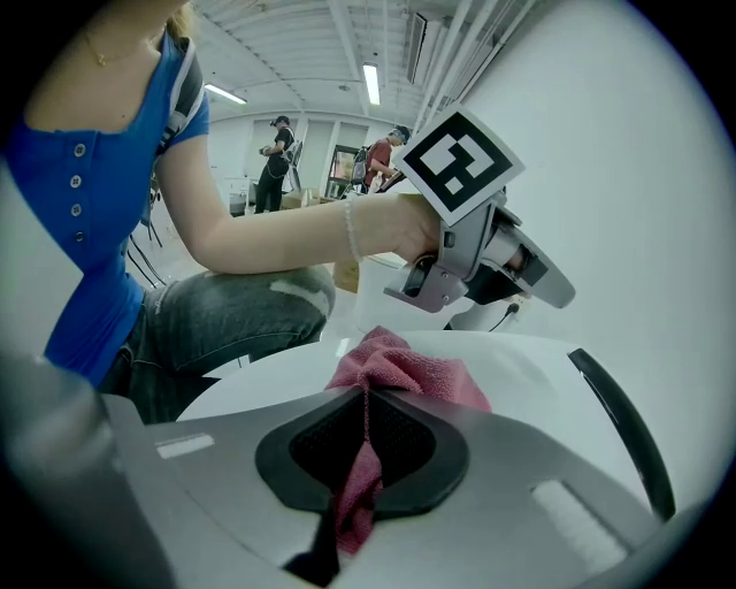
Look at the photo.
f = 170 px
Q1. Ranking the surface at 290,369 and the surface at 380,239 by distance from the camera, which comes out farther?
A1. the surface at 380,239

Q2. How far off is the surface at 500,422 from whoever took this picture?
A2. ~5.0 centimetres

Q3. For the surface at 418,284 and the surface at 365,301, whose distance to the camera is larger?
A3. the surface at 365,301

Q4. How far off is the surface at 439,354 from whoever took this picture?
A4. ~17.3 centimetres

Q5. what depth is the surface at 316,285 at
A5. ~23.3 centimetres

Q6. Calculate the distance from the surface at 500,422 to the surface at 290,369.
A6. ~14.0 centimetres

